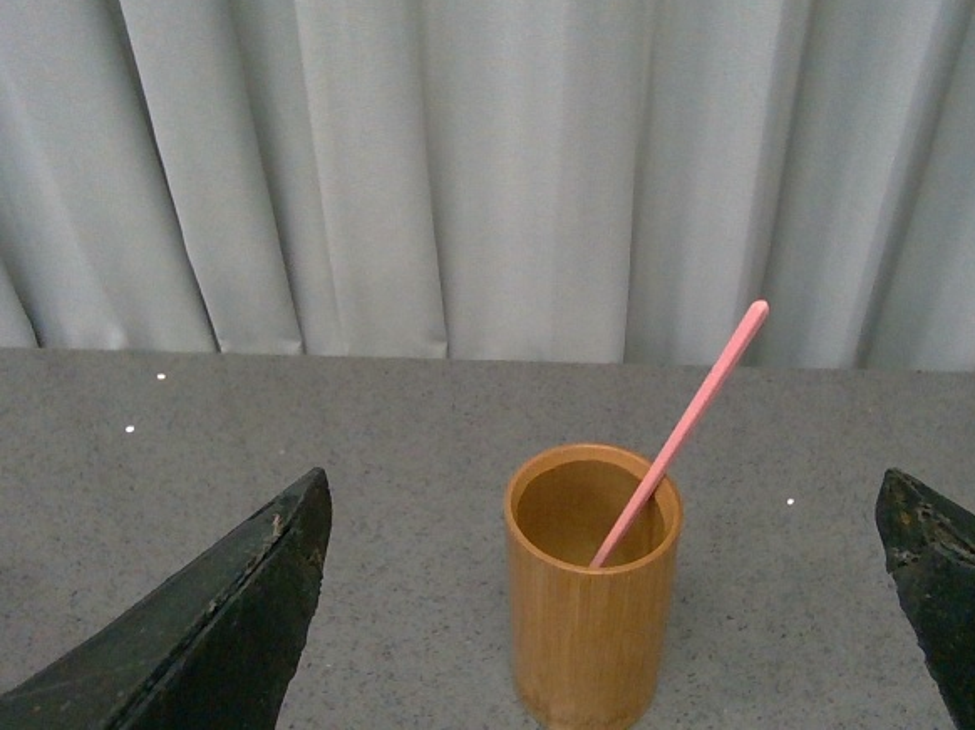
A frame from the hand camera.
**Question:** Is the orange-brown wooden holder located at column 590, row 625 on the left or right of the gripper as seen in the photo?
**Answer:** right

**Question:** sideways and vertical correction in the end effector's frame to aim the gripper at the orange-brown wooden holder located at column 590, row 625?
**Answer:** right by 1.5 cm and down by 18.7 cm

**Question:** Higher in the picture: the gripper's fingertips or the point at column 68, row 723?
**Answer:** the gripper's fingertips

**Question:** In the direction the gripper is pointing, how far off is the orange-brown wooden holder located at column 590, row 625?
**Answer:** 11.4 cm

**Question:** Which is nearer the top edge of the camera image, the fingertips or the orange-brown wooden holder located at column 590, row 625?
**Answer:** the fingertips

